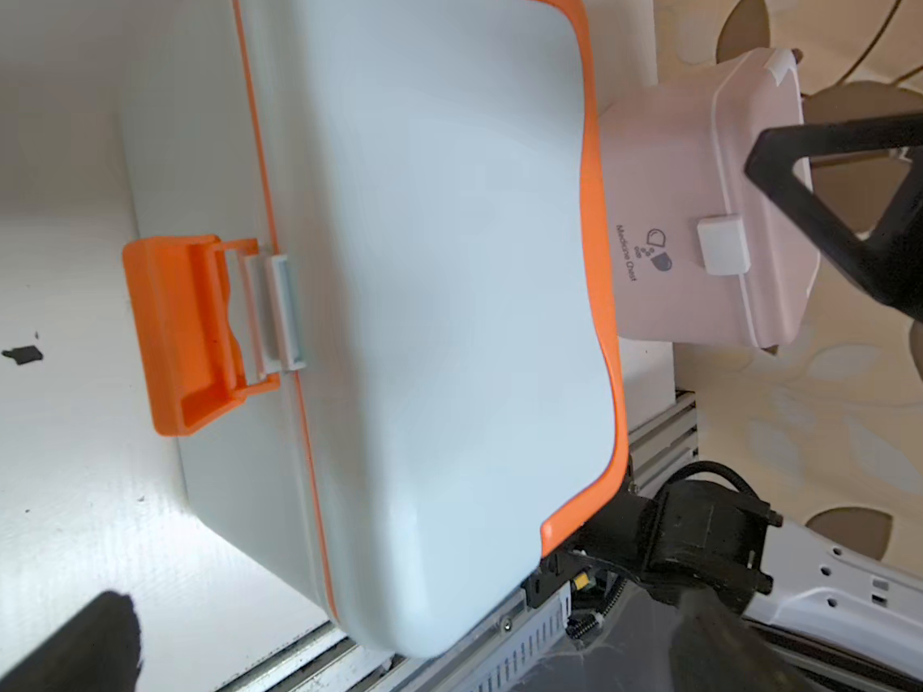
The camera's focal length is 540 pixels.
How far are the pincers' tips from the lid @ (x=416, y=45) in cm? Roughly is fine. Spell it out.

Fourteen centimetres.

